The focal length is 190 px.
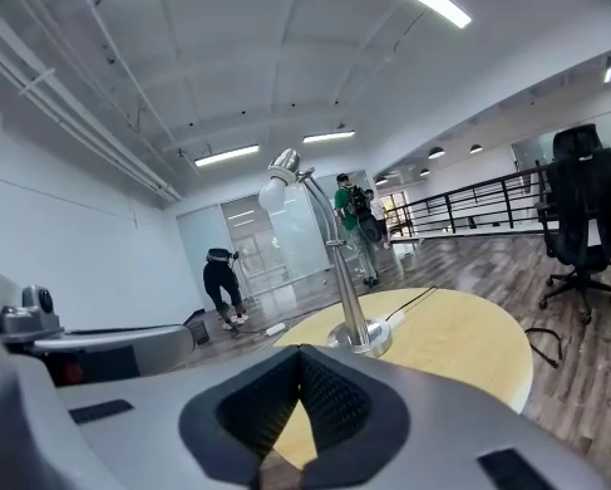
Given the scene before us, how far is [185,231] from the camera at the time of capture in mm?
4088

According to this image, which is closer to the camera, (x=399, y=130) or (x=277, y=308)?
(x=277, y=308)

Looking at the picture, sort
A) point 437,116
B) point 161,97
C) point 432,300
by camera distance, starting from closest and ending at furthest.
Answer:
point 432,300, point 161,97, point 437,116

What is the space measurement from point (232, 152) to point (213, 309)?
3550 millimetres

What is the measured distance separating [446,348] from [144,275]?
361.9cm

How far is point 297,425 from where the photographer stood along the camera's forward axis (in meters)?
0.228

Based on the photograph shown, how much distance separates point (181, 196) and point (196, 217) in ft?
2.158

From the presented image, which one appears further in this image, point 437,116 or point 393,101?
point 393,101

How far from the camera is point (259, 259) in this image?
447.0cm

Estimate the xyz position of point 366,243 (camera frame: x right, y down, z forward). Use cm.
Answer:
(91.0, -3.1, 273.1)

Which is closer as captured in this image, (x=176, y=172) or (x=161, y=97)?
(x=161, y=97)

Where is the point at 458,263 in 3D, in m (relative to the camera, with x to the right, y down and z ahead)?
(2.176, 0.240, 2.274)

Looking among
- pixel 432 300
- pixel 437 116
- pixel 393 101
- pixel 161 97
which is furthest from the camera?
pixel 393 101

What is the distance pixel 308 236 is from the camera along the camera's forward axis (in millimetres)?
4772

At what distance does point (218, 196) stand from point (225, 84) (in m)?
2.479

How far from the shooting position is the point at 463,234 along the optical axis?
132.39 inches

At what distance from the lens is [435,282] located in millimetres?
2036

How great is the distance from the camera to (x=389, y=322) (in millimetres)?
459

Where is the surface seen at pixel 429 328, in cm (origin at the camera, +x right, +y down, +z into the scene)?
(28.8, 18.9, 37.0)

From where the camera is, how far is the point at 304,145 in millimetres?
4847

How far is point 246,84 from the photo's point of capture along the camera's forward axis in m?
2.668

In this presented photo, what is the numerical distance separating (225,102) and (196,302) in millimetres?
4323

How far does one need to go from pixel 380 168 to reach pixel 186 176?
201.09 inches
